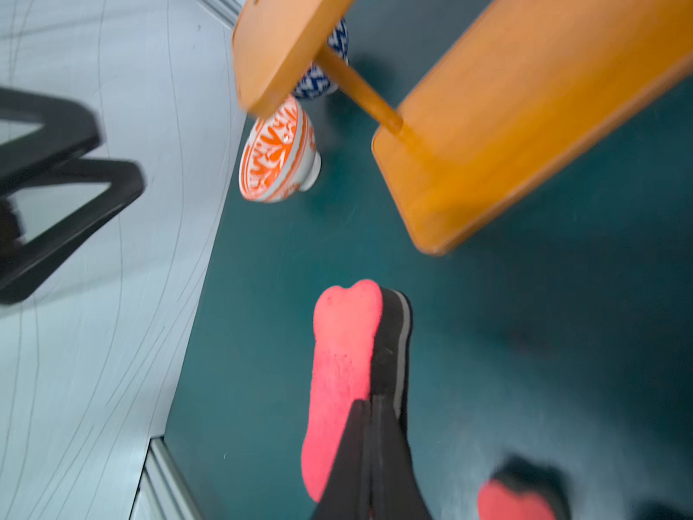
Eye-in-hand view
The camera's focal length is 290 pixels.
[request] Distance, the surface at <299, 30> to the surface at <232, 404>?
[A] 9.6 inches [B] 13.9 inches
[reply] [B]
[request] Distance from camera to the surface at <53, 444> minus distance to the surface at <587, 210>: what is it?
[A] 4.6 inches [B] 10.2 inches
[reply] [B]
[request] The surface at <501, 457> is how far from the camera?
[A] 6.2 inches [B] 13.5 inches [C] 29.8 inches
[reply] [A]
[request] Estimate the camera's range to the surface at <299, 30>.
[A] 5.0 inches [B] 7.2 inches [C] 10.5 inches
[reply] [A]
[request] Tell me the distance from the viewpoint to the surface at <515, 351>.
[A] 9.1 inches [B] 6.4 inches
[reply] [B]
